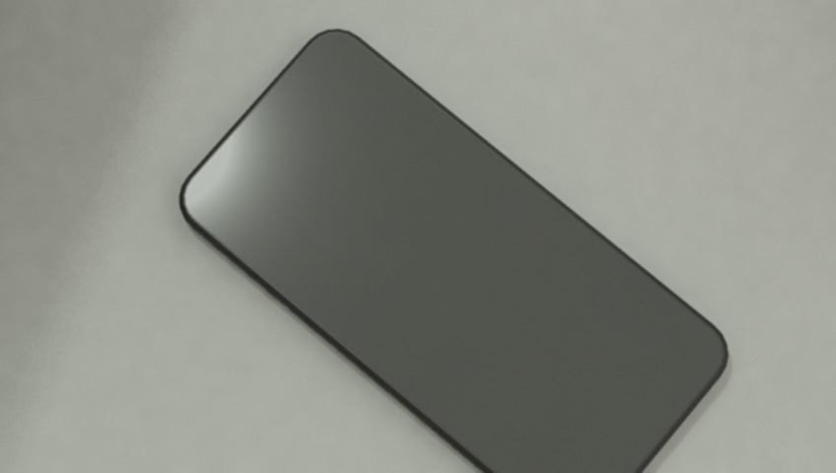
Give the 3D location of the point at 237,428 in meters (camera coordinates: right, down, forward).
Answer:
(-0.049, 0.052, 0.551)

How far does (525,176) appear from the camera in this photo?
557 millimetres

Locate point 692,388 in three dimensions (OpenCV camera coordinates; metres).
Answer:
(0.073, 0.041, 0.545)

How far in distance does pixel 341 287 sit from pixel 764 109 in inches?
5.07

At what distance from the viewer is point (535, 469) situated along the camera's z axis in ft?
1.772

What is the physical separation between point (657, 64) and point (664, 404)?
9.7cm

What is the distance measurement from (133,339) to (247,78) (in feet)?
0.262

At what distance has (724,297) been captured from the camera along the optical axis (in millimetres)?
558

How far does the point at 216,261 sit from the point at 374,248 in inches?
1.75

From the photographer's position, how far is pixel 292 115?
0.560 metres

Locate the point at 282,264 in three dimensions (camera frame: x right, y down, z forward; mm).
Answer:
(-37, 8, 552)

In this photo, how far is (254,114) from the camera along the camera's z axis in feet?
1.839

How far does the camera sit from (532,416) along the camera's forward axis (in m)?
0.543

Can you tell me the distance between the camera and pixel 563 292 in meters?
0.550

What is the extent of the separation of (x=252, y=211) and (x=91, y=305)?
2.03 inches

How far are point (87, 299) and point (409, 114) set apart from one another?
0.102 meters

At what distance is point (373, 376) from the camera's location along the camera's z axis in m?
0.547

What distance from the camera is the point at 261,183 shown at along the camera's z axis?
1.825 ft
